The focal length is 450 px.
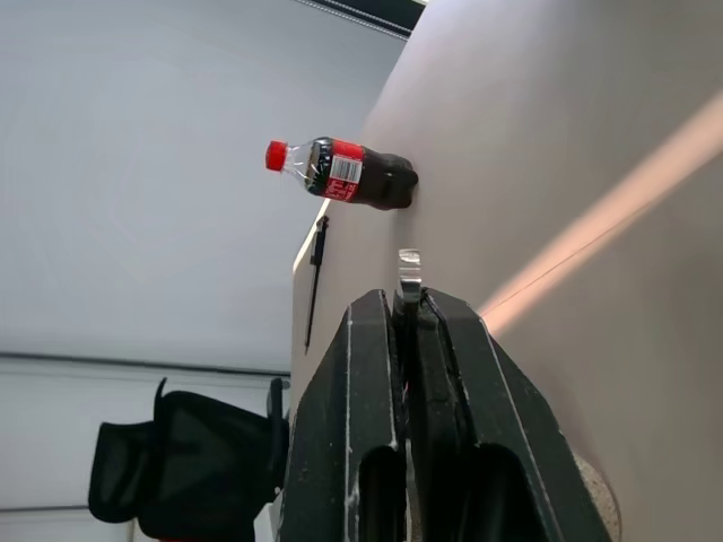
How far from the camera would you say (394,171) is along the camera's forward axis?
1.407ft

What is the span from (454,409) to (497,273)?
0.254 m

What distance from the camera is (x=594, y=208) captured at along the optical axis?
233 millimetres

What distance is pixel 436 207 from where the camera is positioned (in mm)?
401

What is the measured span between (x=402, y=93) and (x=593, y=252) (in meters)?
0.352

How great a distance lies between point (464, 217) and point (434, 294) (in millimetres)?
281

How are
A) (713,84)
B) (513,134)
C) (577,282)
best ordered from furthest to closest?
(513,134) → (577,282) → (713,84)

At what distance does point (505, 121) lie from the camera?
12.50 inches

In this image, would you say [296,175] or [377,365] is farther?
[296,175]

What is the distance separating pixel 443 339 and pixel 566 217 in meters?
0.211

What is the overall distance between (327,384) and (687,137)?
0.688ft

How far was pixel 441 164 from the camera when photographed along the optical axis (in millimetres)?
402

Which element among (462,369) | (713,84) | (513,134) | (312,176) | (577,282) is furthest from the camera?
(312,176)

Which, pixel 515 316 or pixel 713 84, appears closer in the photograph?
pixel 713 84

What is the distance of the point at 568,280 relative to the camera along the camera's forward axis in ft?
0.798

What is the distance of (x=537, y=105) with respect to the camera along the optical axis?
287 mm

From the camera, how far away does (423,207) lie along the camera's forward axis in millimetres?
425

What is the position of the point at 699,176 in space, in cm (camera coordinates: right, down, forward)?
(14.6, -3.9, 18.5)

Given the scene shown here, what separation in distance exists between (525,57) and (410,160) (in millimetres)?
174

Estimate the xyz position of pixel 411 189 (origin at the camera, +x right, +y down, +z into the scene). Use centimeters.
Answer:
(5.6, -8.0, 44.1)

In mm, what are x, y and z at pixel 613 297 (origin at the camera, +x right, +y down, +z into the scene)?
(127, 14, 216)

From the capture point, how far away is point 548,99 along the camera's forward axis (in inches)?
10.91

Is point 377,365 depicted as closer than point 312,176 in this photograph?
Yes
